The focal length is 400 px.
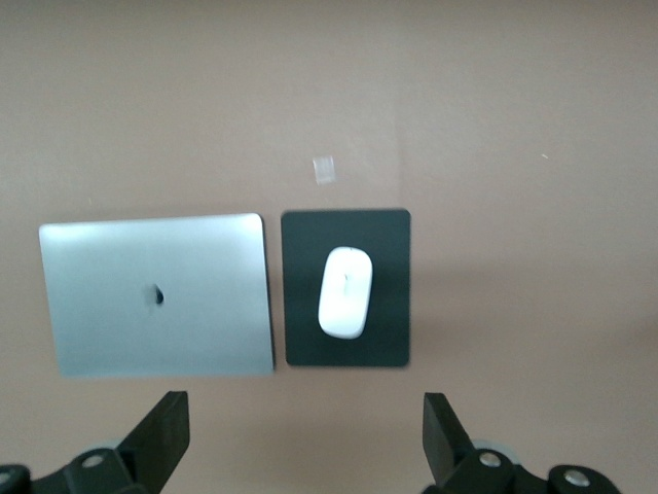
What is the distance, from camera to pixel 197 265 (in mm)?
515

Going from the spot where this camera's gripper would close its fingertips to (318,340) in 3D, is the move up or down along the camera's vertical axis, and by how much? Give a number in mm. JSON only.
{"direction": "down", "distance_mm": 54}

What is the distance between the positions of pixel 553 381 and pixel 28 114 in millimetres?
762

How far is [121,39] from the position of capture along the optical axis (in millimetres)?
491

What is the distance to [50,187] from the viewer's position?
1.721 ft

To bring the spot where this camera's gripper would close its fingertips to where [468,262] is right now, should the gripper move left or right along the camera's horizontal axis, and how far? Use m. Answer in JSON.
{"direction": "right", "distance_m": 0.180}

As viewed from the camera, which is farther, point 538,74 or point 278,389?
point 278,389

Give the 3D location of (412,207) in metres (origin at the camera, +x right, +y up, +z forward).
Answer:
(0.099, 0.054, 0.492)

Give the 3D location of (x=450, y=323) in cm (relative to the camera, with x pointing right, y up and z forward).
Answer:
(15.1, -9.2, 50.8)

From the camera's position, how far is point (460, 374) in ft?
1.69

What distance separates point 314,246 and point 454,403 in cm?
27.7

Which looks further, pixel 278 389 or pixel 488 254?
pixel 278 389

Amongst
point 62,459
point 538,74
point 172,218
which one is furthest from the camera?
point 62,459

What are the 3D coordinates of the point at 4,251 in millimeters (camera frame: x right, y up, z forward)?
(-450, 0, 542)

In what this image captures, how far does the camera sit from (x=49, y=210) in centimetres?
52.9

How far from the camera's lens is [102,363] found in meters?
0.55

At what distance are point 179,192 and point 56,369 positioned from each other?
0.32m

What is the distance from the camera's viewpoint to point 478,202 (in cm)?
48.5

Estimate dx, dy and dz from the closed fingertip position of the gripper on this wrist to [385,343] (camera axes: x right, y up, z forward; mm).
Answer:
(79, -57, 353)

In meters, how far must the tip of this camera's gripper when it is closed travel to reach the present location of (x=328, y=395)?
0.39

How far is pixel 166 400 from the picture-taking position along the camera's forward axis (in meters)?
0.14

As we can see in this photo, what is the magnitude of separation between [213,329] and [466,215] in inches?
14.00

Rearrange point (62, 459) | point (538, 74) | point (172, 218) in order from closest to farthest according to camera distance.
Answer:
point (538, 74)
point (172, 218)
point (62, 459)

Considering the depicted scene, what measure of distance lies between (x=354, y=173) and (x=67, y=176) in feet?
1.24

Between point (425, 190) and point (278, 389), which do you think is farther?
point (278, 389)

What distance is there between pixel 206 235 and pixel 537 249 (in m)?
0.41

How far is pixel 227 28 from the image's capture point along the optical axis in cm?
47.9
